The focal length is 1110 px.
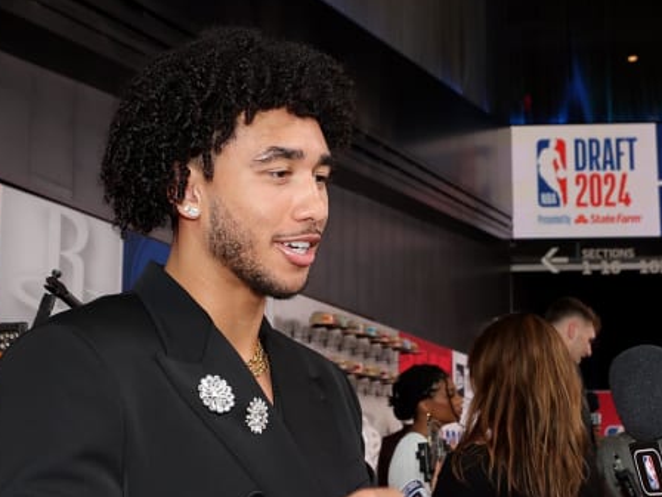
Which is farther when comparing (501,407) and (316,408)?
(501,407)

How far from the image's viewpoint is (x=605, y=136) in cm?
989

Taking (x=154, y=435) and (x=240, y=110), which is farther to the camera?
(x=240, y=110)

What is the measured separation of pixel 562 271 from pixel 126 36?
6.41 metres

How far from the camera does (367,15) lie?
7.10 meters

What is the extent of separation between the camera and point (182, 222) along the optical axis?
1472mm

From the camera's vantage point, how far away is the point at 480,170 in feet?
31.2

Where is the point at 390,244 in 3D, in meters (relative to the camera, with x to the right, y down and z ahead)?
(0.46, -0.03, 8.41)

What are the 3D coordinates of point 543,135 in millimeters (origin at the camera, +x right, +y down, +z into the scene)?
(1936, -1032, 10067)

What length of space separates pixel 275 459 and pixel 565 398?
1.44 m

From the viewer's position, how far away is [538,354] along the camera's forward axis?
2.64 m

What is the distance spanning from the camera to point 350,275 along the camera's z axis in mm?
7733

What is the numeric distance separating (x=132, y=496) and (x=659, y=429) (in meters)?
0.62

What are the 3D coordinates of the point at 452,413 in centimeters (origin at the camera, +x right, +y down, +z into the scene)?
(55, 75, 502)

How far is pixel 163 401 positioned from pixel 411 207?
24.2 feet

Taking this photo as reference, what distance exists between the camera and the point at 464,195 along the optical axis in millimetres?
9121

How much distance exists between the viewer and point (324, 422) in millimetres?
1446

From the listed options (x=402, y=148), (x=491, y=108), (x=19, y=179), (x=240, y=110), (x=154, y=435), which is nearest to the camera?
(x=154, y=435)

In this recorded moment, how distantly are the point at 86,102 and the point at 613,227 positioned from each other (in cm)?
593

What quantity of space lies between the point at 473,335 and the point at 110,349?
883cm

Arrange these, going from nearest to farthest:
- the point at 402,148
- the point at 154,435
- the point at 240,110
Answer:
the point at 154,435 → the point at 240,110 → the point at 402,148

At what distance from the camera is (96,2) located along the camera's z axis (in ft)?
15.9

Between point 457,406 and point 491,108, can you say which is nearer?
point 457,406
